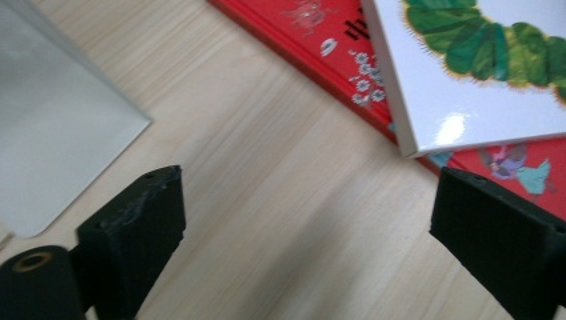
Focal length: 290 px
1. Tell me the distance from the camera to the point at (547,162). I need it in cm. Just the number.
15.6
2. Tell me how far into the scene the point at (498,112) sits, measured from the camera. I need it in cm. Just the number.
14.5
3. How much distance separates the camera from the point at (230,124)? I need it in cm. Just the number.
16.3
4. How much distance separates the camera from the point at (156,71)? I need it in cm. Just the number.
17.0
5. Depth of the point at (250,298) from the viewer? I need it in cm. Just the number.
14.1
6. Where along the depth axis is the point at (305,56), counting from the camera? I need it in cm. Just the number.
16.6
